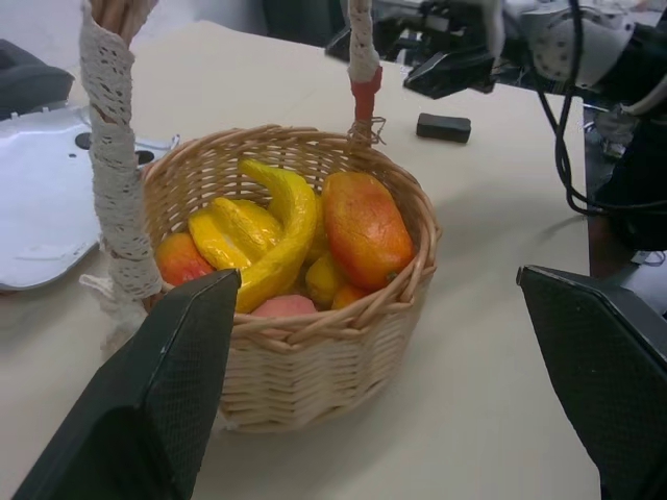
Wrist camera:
- Estimate the camera's range to the yellow banana at pixel column 275, row 233. Give it in millimeters. Just the number.
= 286
- which one closer to camera, the surface at column 115, row 39 or the orange-red mango at pixel column 365, row 228?
= surface at column 115, row 39
- between the surface at column 126, row 57 and the surface at column 529, row 55 which is further from camera
= surface at column 529, row 55
- Which of these is closer to the viewer: the surface at column 296, row 257 or the surface at column 651, row 95?
= surface at column 296, row 257
